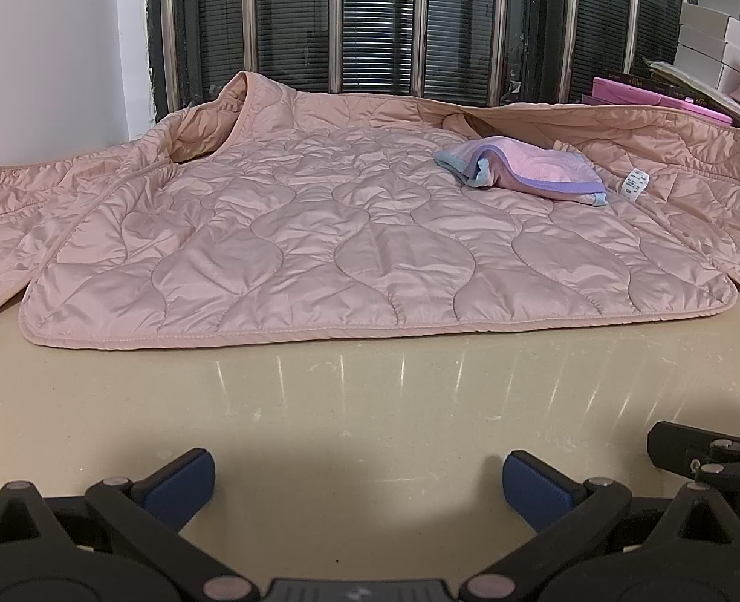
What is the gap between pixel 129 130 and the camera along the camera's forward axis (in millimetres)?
757

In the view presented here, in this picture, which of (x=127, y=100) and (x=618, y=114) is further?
(x=127, y=100)

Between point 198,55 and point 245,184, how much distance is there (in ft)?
1.557

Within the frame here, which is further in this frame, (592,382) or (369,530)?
(592,382)

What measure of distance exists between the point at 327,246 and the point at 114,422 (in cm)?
17.4

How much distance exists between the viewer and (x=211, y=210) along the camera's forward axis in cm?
34.7

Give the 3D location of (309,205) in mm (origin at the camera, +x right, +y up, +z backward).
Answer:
(-49, 78, -360)

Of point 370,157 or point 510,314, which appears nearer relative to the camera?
point 510,314

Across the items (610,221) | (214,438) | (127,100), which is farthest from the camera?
(127,100)

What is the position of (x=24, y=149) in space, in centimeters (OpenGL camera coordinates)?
(-44.6, 21.3, -43.9)

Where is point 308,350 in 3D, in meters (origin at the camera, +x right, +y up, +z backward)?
(-0.030, -0.024, -0.215)

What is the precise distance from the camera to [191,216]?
0.341 meters

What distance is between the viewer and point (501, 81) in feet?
2.357

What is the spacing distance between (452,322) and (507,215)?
16.6 centimetres

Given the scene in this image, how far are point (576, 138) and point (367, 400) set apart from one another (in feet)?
1.761

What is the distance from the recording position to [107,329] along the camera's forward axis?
0.216 m

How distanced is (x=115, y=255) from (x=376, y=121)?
1.630 ft

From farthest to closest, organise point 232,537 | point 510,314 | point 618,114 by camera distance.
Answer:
point 618,114
point 510,314
point 232,537

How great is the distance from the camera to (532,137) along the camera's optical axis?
582 millimetres

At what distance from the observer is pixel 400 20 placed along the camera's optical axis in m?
0.691

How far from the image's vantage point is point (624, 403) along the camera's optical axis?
18.7 cm

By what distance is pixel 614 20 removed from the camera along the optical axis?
0.643 metres

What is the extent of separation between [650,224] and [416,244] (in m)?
0.245
